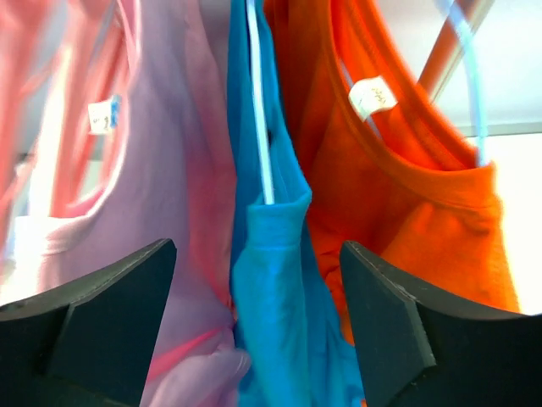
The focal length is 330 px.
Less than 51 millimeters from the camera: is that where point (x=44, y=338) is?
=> no
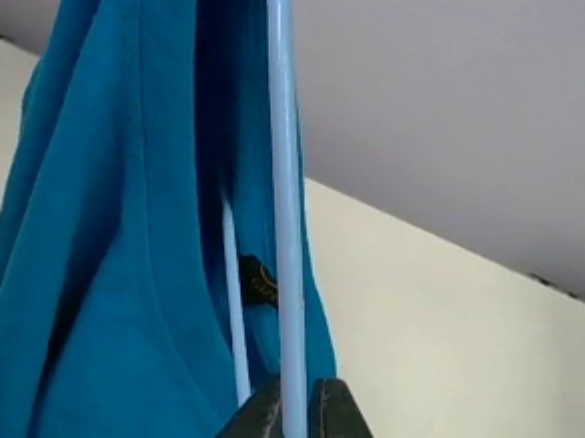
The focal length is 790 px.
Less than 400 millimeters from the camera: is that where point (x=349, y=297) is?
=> no
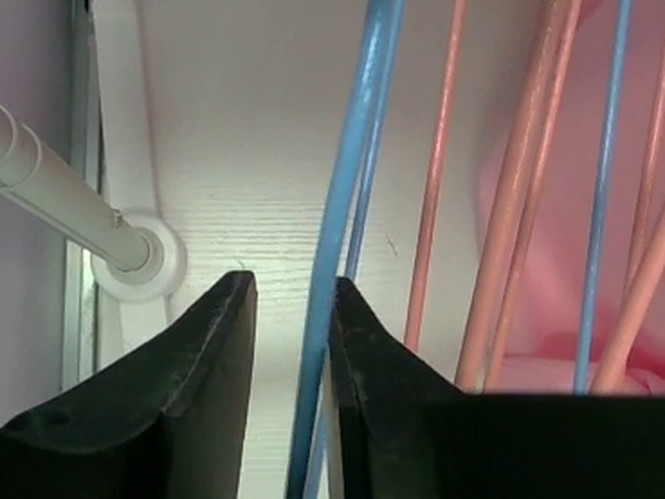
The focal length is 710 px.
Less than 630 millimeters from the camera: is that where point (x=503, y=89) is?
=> yes
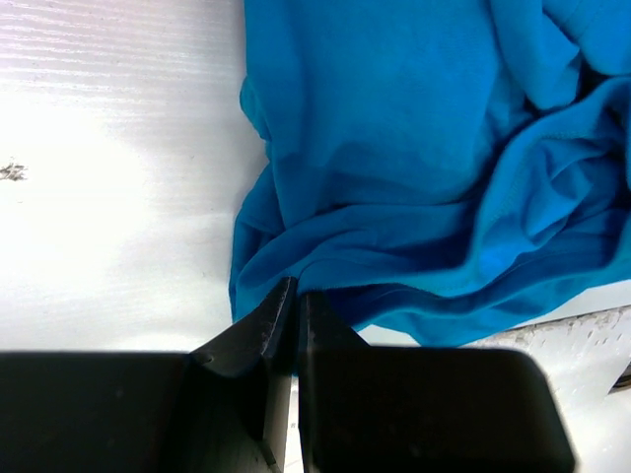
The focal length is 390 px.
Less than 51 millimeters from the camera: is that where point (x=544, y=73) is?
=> no
